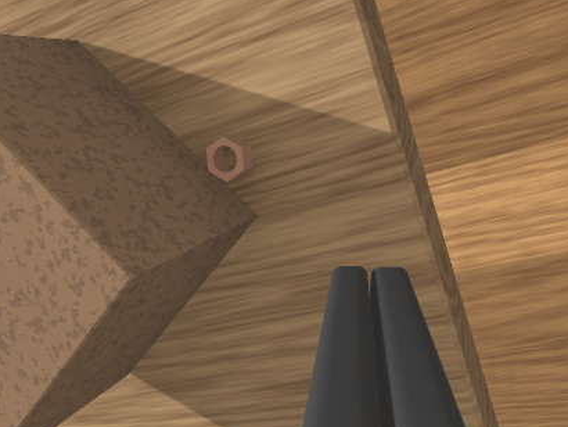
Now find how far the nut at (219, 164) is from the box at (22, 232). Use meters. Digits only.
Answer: 0.085
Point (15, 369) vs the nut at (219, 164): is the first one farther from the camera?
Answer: no
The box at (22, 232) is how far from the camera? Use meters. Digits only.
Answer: 0.189
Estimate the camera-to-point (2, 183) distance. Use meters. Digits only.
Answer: 0.188
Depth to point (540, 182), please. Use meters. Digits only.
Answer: 0.871
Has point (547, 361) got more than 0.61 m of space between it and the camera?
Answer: yes
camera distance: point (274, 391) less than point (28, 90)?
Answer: no
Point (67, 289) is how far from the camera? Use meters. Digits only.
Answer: 0.187
